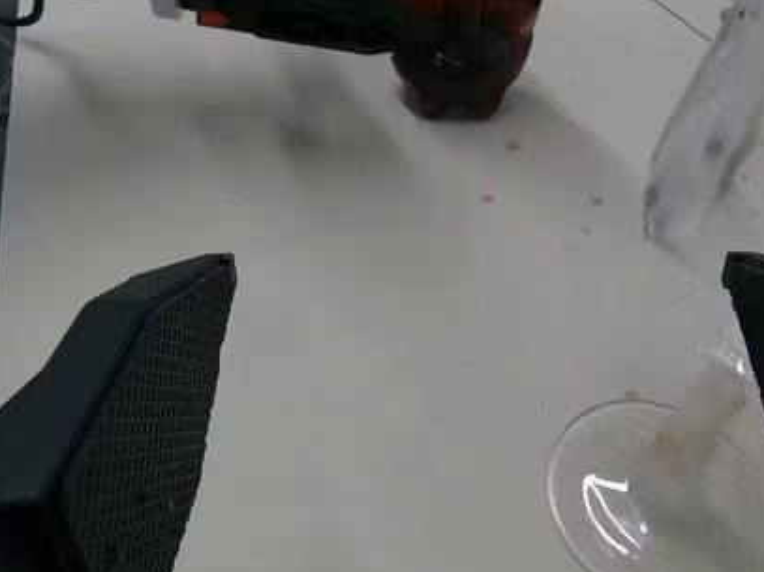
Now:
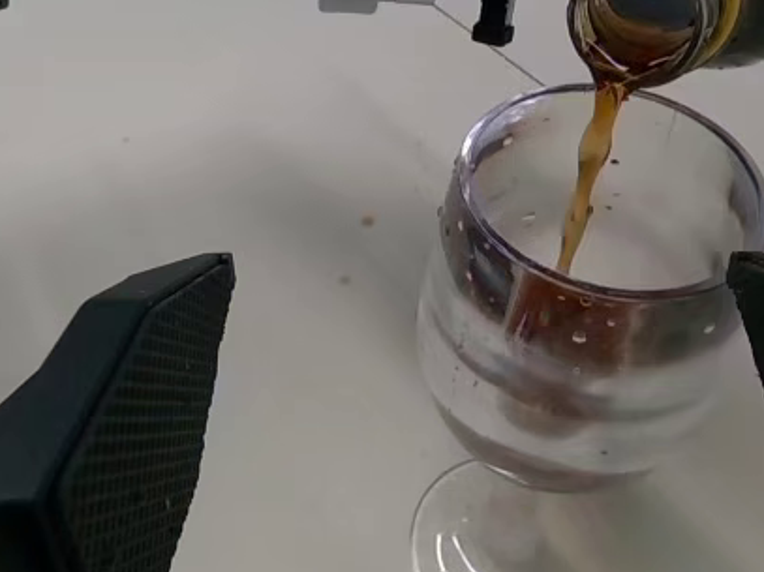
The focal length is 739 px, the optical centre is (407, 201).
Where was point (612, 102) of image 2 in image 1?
moved
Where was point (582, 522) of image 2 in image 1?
[748, 488]
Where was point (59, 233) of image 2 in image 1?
[193, 117]
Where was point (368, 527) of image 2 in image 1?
[500, 452]
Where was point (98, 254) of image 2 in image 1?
[231, 141]
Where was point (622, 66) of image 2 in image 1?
moved
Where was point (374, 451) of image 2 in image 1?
[511, 374]
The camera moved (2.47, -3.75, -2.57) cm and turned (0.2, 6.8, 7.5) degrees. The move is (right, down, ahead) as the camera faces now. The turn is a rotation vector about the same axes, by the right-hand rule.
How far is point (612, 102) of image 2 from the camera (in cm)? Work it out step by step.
In image 1: it moved, so can't triangulate
Depth by eye ~ 14.5 cm
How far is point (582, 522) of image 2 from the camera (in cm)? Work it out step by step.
In image 1: (748, 488)
Lens distortion: small
With the camera's turn undone = (748, 488) rotated by (-0.2, -6.8, -7.5) degrees = (680, 438)
Shift in x = 680 - 582 = 98 px
Pixels from centre = 680 - 407 = 273 px
Depth = (focal length * move right - pixels from centre * move ahead) / shift = (739 * 2.47 - 273 * (-2.57)) / 98 = (1825.33 - (-701.61)) / 98 = 2526.94 / 98 = 25.8 cm
